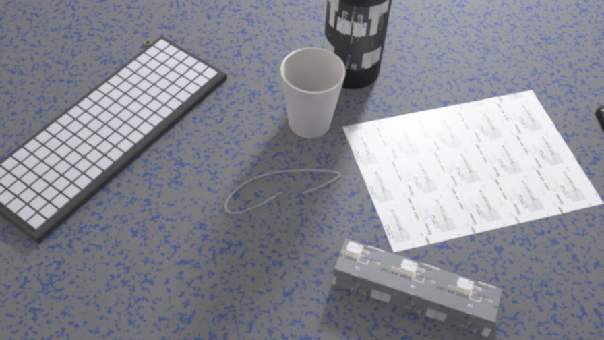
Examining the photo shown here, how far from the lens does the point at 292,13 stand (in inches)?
45.26

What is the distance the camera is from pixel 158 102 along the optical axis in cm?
100.2

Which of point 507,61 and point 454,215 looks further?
point 507,61

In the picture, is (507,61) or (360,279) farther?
(507,61)

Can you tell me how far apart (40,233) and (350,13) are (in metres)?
0.482

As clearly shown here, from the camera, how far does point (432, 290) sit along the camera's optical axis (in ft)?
2.686

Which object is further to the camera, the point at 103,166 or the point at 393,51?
the point at 393,51

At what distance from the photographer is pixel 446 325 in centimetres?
83.4

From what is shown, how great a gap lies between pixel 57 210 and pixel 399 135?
1.530 ft

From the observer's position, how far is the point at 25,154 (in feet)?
3.083

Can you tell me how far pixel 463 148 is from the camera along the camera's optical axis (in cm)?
99.5

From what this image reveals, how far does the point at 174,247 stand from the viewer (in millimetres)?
883

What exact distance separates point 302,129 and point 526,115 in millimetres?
331

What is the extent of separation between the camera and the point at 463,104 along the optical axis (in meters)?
1.044

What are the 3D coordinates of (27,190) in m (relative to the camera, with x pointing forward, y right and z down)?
(0.905, -0.347, 0.026)

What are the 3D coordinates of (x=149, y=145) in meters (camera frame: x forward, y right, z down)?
(0.971, -0.207, -0.033)

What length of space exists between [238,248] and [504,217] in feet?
1.134

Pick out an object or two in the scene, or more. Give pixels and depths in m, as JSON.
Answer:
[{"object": "keyboard", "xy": [101, 136], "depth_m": 0.965}, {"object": "box", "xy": [417, 287], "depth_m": 0.821}]
